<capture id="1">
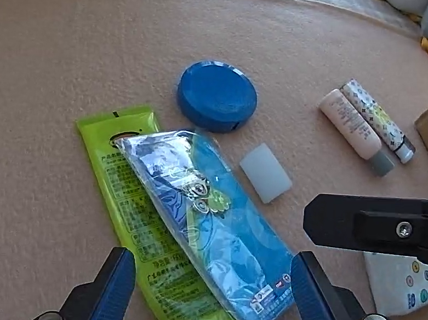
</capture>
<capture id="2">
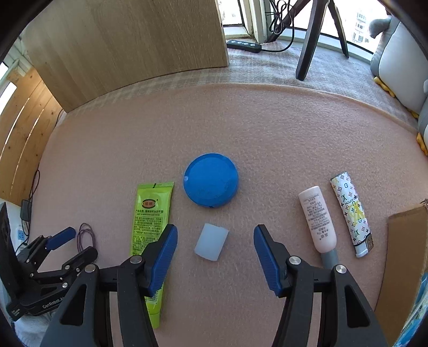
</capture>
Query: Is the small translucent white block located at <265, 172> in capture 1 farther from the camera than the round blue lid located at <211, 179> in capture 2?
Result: yes
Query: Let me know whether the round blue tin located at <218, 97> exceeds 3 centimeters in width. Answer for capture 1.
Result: yes
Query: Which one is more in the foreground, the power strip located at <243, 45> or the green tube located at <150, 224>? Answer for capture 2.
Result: green tube
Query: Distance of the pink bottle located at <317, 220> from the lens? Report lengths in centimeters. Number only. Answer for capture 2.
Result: 11.0
